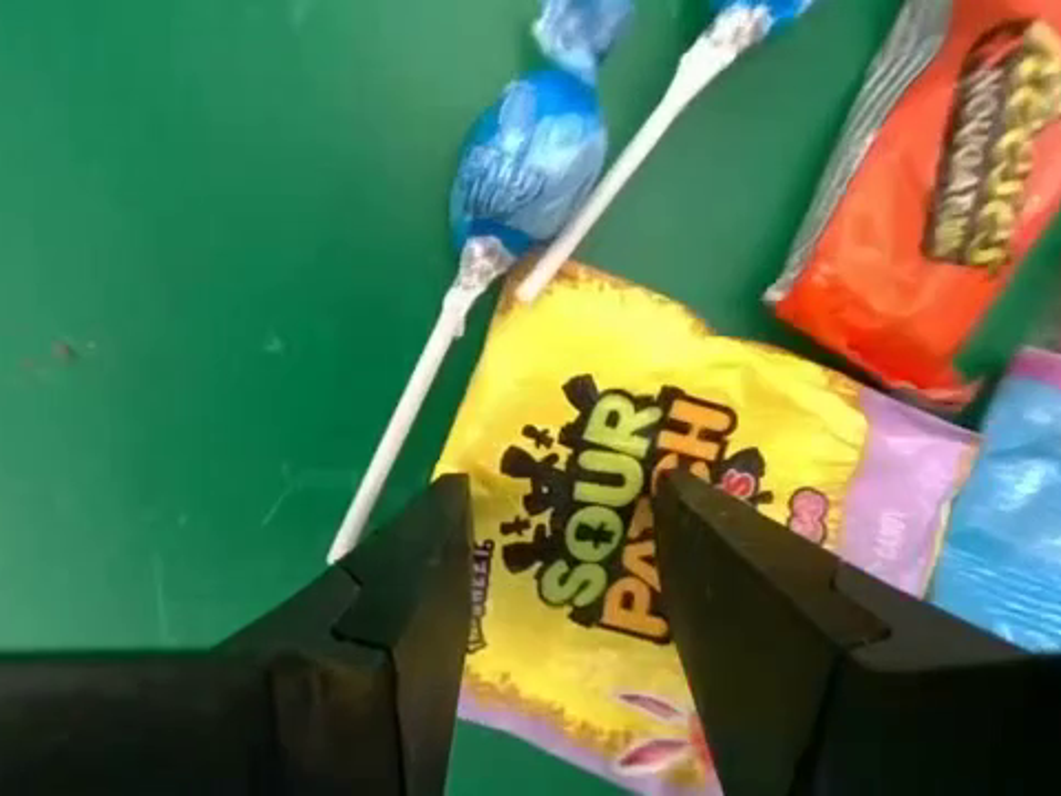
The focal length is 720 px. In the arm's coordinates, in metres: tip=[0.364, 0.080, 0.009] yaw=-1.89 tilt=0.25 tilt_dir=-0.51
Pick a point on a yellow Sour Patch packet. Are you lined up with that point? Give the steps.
Yellow Sour Patch packet: pixel (611, 483)
Where the gripper would land: (560, 521)
Error right in the picture ≈ 0.007 m
Error up in the picture ≈ 0.008 m
Picture right, in the arm's axes = (cos(yaw), sin(yaw)) = (cos(-1.89), sin(-1.89)) = (-0.314, -0.949)
Picture up, in the arm's axes = (-sin(yaw), cos(yaw)) = (0.949, -0.314)
Move = error right * picture right + error up * picture up = 0.007 * (-0.314, -0.949) + 0.008 * (0.949, -0.314) = (0.005, -0.009) m
Goal = tip + move = (0.364, 0.080) + (0.005, -0.009) = (0.369, 0.071) m
Distance to move = sqrt(0.005^2 + (-0.009)^2) = 0.010 m
Lined up (within 0.02 m)? 0.010 < 0.02, so yes
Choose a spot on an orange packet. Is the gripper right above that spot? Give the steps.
Orange packet: pixel (958, 177)
Where the gripper would land: (560, 521)
Error right in the picture ≈ 0.054 m
Error up in the picture ≈ 0.050 m
Picture right, in the arm's axes = (cos(yaw), sin(yaw)) = (cos(-1.89), sin(-1.89)) = (-0.314, -0.949)
Picture up, in the arm's axes = (-sin(yaw), cos(yaw)) = (0.949, -0.314)
Move = error right * picture right + error up * picture up = 0.054 * (-0.314, -0.949) + 0.050 * (0.949, -0.314) = (0.030, -0.067) m
Goal = tip + move = (0.364, 0.080) + (0.030, -0.067) = (0.394, 0.013) m
Distance to move = sqrt(0.030^2 + (-0.067)^2) = 0.073 m
Lined up (within 0.02 m)? 0.073 >= 0.02, so no
